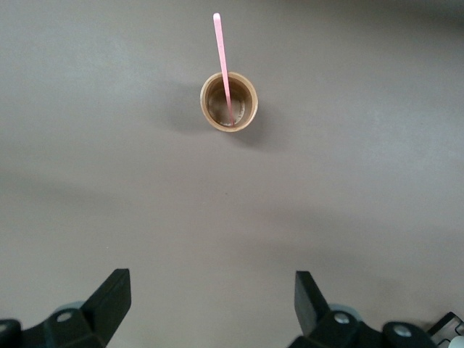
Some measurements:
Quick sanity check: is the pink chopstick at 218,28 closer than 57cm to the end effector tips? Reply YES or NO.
YES
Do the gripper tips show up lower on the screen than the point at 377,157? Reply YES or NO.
YES
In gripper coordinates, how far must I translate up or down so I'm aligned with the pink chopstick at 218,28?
20.0cm up
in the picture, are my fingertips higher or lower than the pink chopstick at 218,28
lower
